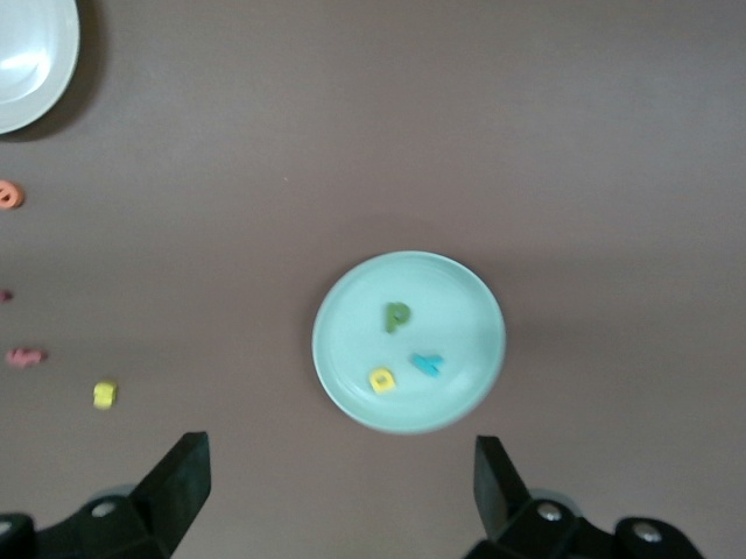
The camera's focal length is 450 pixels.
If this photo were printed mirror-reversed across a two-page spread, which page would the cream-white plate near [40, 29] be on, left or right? right
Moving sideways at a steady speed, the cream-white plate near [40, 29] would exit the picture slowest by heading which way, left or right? right
